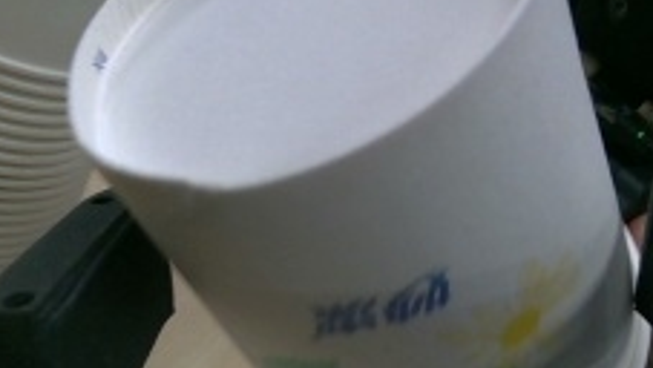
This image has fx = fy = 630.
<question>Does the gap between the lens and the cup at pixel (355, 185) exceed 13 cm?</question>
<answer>No</answer>
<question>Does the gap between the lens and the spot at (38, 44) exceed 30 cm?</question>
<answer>No</answer>
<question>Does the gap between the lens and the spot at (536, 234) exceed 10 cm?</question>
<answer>No</answer>
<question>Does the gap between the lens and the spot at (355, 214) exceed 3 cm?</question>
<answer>Yes</answer>
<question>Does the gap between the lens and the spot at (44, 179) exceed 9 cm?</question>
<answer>Yes</answer>
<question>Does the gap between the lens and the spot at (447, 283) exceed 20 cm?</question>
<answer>No</answer>
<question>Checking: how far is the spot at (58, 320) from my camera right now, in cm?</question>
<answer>About 6.8 cm</answer>
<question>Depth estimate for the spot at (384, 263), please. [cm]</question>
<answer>About 6.4 cm</answer>
